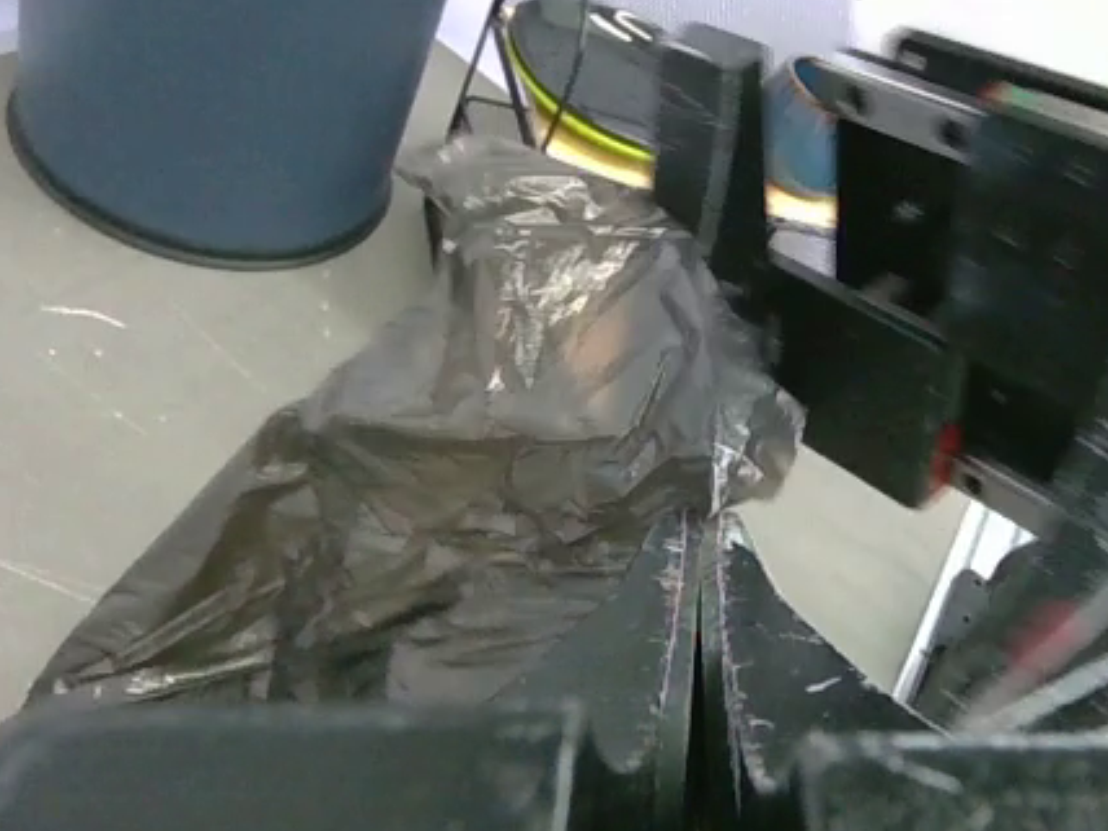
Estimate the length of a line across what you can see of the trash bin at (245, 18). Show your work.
True size ~ 21.5 cm
Edge pixels: (22, 5), (433, 29)
Size in the image = sqrt((433 - 22)**2 + (29 - 5)**2) = 412 px
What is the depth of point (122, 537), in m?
0.48
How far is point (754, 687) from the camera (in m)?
0.08
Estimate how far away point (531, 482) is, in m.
0.19
